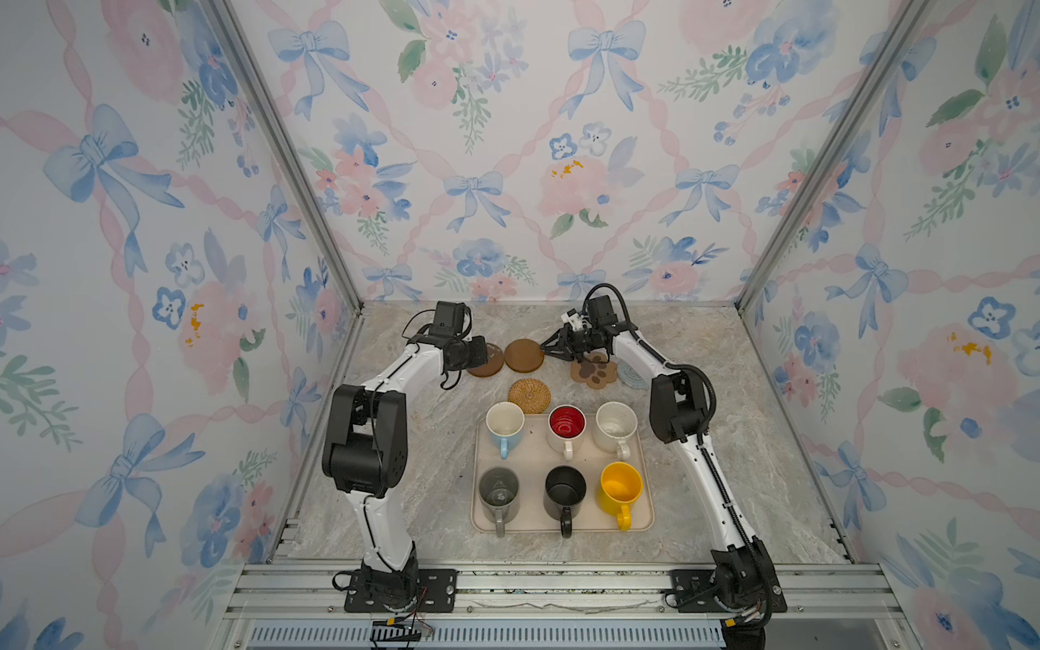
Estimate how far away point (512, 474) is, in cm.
78.5
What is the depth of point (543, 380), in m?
1.057
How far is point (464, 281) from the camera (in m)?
1.203
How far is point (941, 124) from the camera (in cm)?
67.3
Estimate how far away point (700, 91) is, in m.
0.823
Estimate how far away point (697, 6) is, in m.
0.724
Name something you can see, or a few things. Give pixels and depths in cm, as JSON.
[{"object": "rattan woven round coaster", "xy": [532, 396], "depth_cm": 102.2}, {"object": "beige serving tray", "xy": [533, 456], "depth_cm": 93.0}, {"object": "aluminium base rail", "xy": [501, 605], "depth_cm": 74.2}, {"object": "yellow mug", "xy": [621, 483], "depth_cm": 85.9}, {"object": "black mug", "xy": [564, 494], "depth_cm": 86.6}, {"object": "grey mug", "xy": [499, 490], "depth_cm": 84.2}]
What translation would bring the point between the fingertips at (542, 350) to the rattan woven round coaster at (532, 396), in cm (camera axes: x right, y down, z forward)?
-2.8, 11.5, -8.7
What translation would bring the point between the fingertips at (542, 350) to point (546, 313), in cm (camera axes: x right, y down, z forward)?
1.7, -10.9, 10.1
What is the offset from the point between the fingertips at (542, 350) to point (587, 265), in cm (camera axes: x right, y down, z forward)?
13.1, -24.4, 5.4
